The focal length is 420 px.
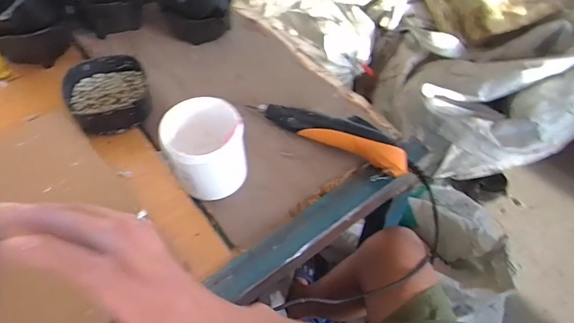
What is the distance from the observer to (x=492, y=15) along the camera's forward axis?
1.55 metres

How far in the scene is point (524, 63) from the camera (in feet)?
4.43

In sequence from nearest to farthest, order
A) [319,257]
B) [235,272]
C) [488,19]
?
[235,272]
[319,257]
[488,19]

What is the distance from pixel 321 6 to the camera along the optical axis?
1599mm

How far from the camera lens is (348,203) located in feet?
1.90

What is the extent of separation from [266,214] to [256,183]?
0.166 feet

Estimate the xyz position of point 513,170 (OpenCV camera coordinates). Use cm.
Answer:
(80.9, 3.3, 150.1)

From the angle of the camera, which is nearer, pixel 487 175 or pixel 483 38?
pixel 487 175

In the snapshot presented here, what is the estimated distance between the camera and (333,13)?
1575 millimetres

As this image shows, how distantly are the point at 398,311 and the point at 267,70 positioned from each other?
1.449ft

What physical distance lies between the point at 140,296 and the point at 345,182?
395 mm

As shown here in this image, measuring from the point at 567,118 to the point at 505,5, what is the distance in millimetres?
488

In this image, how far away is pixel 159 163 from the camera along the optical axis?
59.4cm

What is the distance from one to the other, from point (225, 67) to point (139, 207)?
0.31 m

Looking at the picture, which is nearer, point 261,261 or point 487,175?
point 261,261

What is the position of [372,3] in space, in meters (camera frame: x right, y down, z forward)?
(0.347, -0.643, 1.708)

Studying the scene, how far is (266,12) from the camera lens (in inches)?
64.99

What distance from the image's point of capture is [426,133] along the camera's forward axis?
1434 mm

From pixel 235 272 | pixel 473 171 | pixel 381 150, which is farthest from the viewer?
pixel 473 171

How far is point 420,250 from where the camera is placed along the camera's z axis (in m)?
0.66

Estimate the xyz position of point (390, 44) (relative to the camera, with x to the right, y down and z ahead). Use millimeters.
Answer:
(413, -467, 1672)

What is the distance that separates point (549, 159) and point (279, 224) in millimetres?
1358
